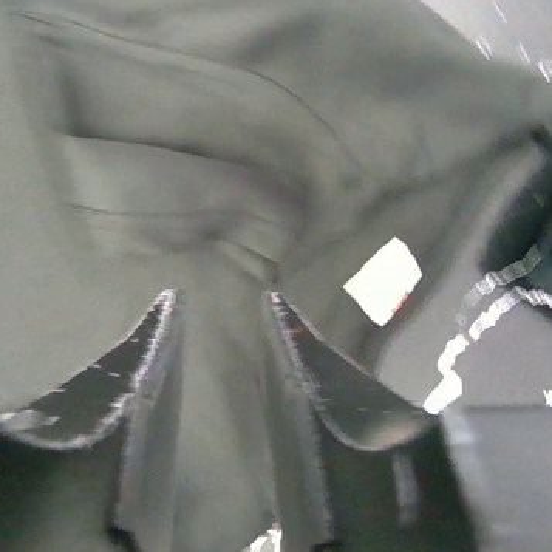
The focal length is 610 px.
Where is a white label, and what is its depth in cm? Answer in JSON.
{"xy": [382, 283], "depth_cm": 26.7}
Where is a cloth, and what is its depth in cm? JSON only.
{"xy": [48, 88], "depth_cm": 25.5}
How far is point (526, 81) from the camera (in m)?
0.269
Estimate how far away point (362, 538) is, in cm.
5.6
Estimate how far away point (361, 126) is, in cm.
26.4
